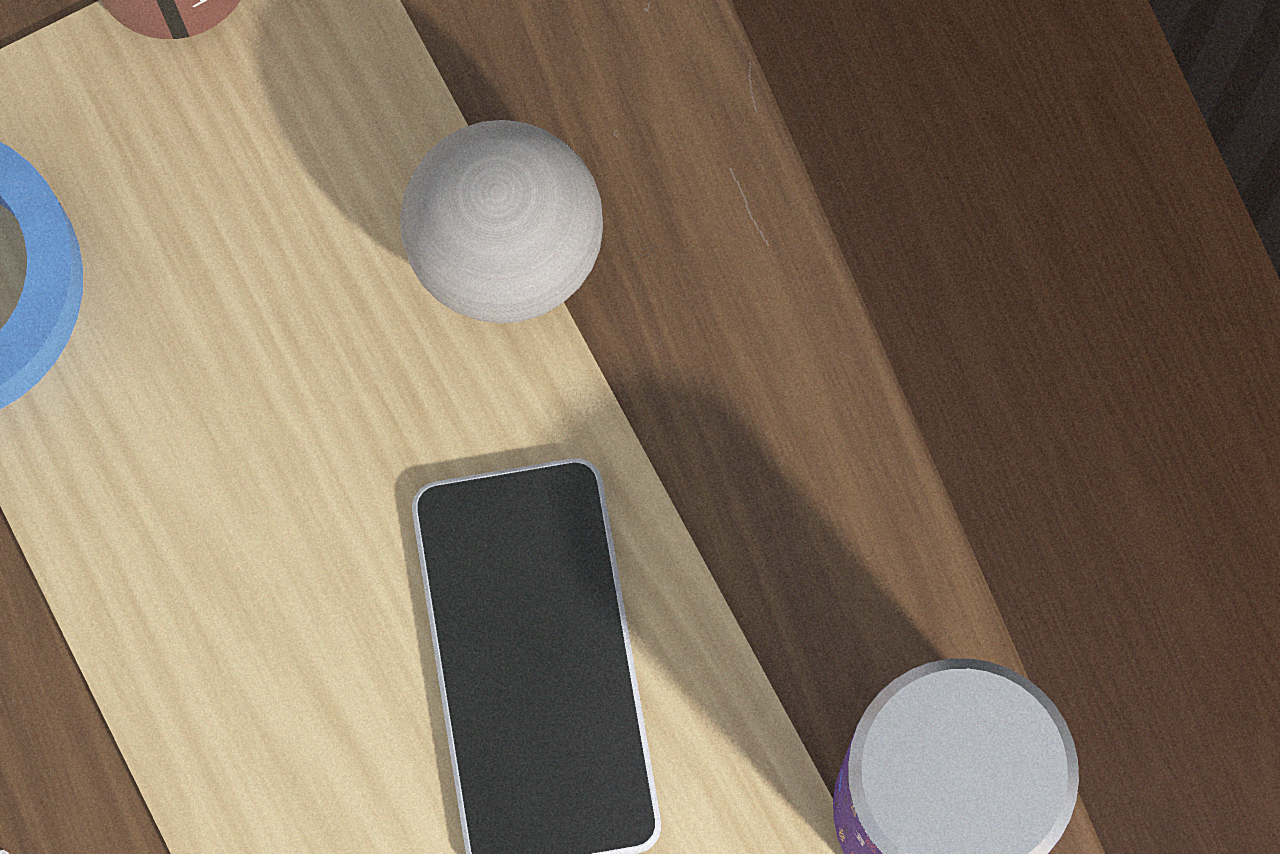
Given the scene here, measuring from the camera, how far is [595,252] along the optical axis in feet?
3.707

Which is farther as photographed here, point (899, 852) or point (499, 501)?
point (499, 501)

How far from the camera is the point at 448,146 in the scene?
3.672ft

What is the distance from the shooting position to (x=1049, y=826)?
1012mm

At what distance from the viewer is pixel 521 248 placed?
1104 millimetres

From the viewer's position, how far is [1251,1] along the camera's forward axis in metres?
1.754

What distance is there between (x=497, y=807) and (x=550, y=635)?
0.209 ft

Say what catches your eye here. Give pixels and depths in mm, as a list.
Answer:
- can (957, 766): 1017 mm
- phone (535, 662): 1129 mm

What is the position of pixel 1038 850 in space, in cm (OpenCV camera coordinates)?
(12.7, 13.5, 101.2)

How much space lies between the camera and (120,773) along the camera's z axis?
1132mm

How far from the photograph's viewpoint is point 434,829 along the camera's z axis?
1.124m

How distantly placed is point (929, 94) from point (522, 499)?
851 mm

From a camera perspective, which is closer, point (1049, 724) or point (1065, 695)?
point (1049, 724)

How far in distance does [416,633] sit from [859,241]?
2.697 feet

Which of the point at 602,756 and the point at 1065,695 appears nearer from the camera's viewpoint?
the point at 602,756

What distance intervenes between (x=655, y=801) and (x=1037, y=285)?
848 millimetres

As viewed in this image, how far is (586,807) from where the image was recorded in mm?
1117

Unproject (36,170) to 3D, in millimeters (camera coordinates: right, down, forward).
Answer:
(-220, -93, 1157)
